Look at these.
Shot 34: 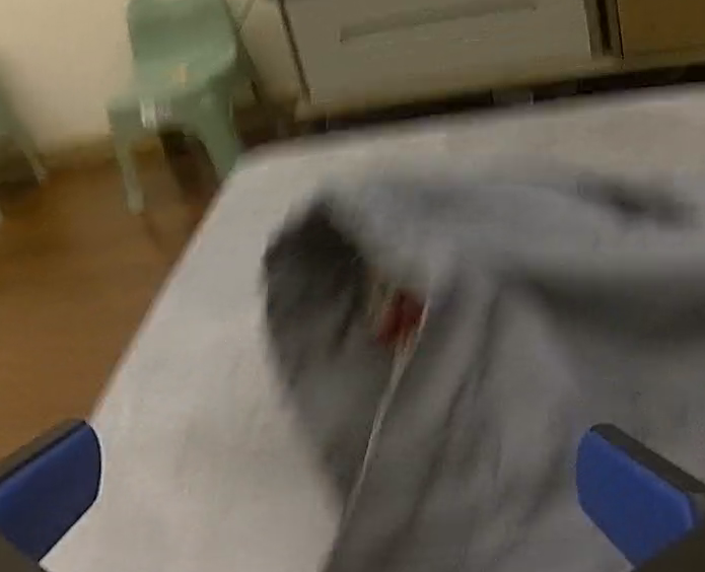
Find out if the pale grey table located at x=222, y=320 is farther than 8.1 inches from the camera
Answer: yep
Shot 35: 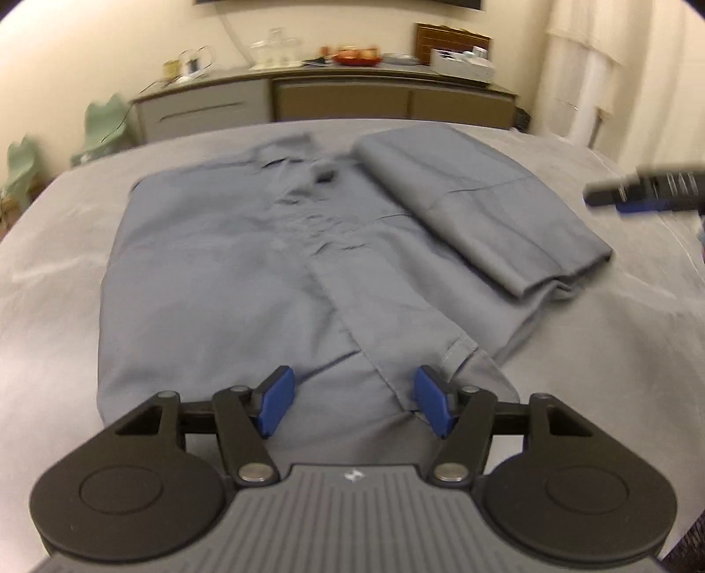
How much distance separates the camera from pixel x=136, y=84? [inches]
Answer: approximately 44.5 inches
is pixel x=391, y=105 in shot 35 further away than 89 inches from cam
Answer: nope
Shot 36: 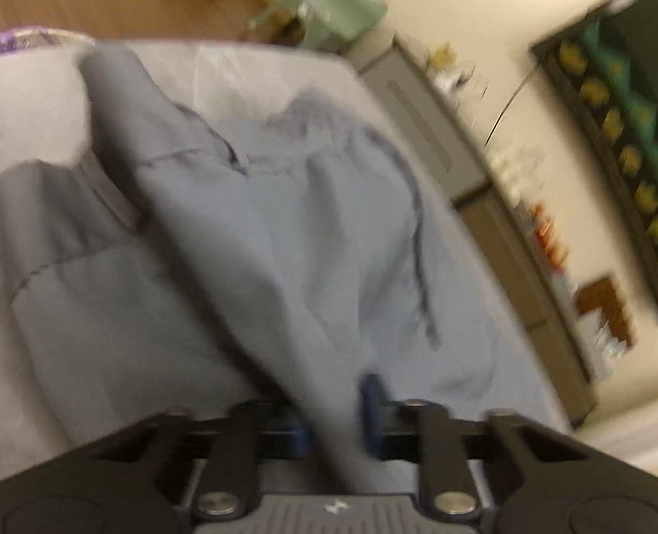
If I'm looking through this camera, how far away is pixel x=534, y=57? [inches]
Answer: approximately 52.2 inches
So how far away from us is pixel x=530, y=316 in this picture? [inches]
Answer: approximately 57.4 inches
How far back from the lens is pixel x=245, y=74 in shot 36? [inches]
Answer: approximately 13.2 inches
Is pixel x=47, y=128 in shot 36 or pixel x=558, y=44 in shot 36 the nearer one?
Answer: pixel x=47, y=128 in shot 36
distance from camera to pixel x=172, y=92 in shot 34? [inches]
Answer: approximately 63.5 inches
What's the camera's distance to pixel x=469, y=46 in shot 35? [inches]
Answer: approximately 48.6 inches
